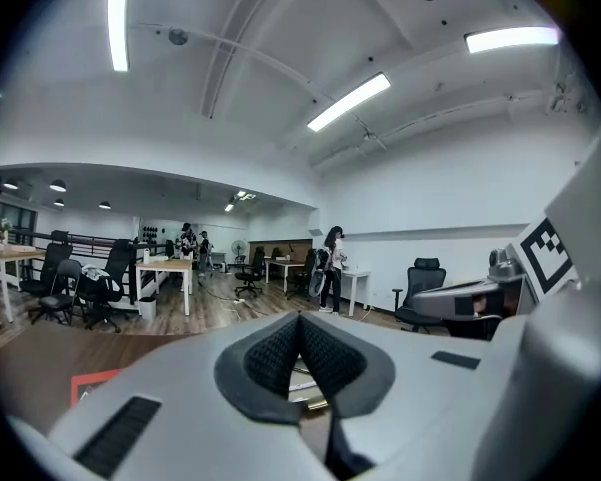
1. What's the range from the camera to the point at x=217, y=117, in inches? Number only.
79.7
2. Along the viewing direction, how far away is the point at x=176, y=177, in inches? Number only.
72.7
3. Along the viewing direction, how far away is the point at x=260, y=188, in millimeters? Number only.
2615
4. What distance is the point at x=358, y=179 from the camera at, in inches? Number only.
110.9
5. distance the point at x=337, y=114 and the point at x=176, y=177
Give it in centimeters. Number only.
250.1
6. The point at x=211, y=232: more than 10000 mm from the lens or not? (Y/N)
N.
